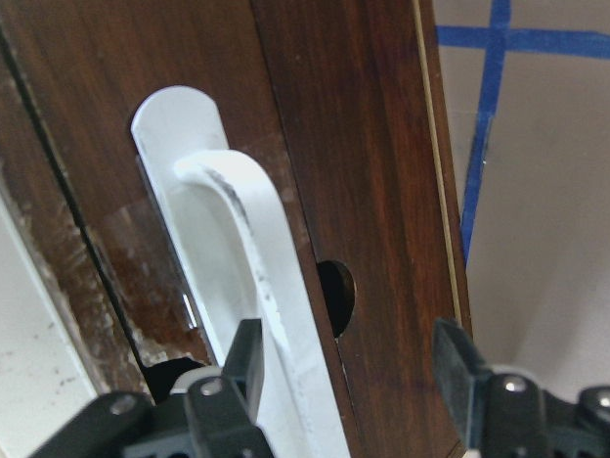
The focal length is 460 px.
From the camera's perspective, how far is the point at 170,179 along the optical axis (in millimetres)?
141

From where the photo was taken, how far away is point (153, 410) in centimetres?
10.6

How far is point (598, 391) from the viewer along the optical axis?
101 millimetres

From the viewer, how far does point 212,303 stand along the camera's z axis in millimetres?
156

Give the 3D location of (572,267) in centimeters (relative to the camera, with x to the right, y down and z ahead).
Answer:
(13.8, 2.0, 23.2)

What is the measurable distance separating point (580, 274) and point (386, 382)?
11.4 centimetres

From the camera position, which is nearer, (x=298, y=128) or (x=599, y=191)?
(x=298, y=128)

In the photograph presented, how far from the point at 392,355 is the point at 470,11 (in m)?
0.176

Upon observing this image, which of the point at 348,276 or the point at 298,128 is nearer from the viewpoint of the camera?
the point at 298,128

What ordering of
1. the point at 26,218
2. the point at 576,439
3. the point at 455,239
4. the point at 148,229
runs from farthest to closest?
the point at 455,239, the point at 148,229, the point at 26,218, the point at 576,439

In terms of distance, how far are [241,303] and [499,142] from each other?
0.157m

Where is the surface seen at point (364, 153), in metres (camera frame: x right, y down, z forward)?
(0.027, -0.035, 0.208)

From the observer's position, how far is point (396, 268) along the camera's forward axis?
235 millimetres

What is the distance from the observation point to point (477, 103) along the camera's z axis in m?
0.231

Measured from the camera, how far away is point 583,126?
0.660 feet

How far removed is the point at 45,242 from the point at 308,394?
0.091m

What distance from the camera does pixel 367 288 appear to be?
8.71 inches

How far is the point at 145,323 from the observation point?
0.480ft

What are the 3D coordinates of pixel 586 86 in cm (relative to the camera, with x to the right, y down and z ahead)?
(12.2, -6.2, 19.4)

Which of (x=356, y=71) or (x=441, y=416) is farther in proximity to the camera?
(x=441, y=416)

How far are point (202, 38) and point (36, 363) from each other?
4.38 inches

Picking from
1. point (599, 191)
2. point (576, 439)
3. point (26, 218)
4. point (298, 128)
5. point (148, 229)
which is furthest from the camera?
point (599, 191)

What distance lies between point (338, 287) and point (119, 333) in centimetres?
9.9
